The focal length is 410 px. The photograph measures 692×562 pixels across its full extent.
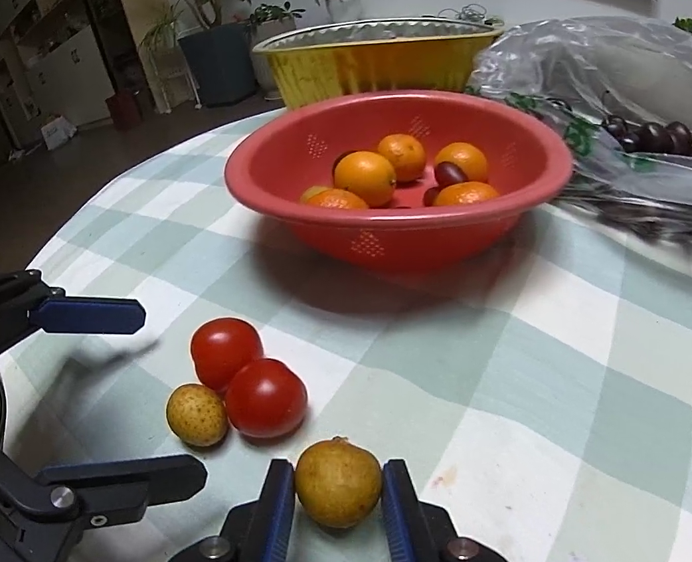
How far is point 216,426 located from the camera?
5.70 inches

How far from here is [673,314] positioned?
6.86 inches

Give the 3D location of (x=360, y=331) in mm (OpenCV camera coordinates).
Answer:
(7, 23, 189)

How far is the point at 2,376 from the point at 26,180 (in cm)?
340.1

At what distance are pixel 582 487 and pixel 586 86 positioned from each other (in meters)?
0.344

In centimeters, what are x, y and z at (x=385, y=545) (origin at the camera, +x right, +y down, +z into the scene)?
(1.4, 8.7, 11.5)

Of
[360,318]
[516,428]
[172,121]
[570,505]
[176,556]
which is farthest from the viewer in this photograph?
[172,121]

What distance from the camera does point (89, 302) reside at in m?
0.164

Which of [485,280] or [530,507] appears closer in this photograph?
[530,507]

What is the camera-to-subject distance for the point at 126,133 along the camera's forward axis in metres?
2.451

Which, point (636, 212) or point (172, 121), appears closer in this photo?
point (636, 212)

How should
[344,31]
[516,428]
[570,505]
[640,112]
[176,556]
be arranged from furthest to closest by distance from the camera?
[344,31]
[640,112]
[516,428]
[570,505]
[176,556]

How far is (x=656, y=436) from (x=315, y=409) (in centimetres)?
15.0

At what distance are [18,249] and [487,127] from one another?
6.975 feet

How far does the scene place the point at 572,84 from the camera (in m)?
0.310

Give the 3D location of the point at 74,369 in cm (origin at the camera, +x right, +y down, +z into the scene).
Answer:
(-16.1, 4.4, 19.8)

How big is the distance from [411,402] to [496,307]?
0.217 feet

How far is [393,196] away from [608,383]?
0.180 meters

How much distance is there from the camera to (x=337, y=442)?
0.372ft

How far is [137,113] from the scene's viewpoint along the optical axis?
99.73 inches

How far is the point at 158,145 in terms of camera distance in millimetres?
2039

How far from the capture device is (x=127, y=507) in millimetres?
88

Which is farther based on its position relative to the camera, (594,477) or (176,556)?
(594,477)
